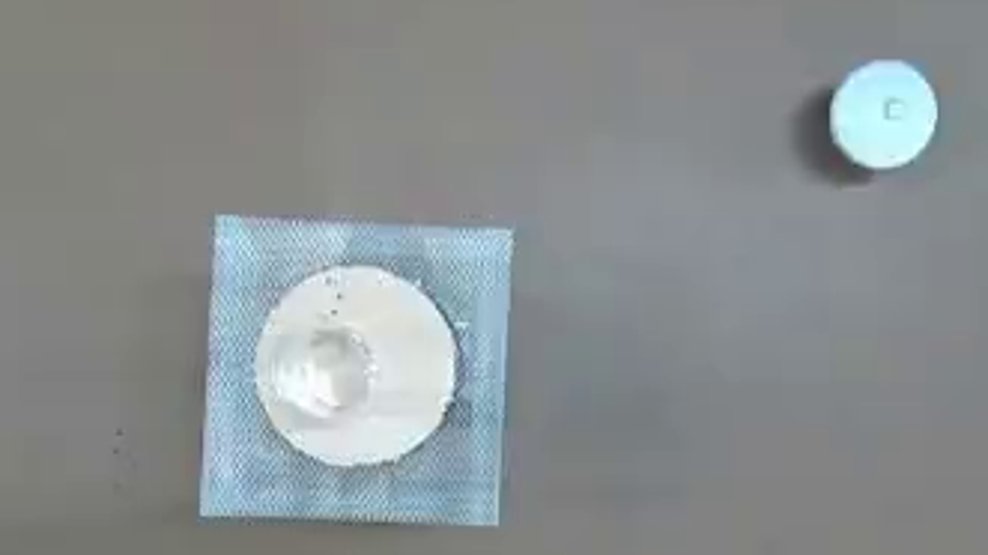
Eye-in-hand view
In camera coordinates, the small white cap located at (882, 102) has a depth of 0.562 metres.
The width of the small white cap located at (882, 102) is 0.051 metres.
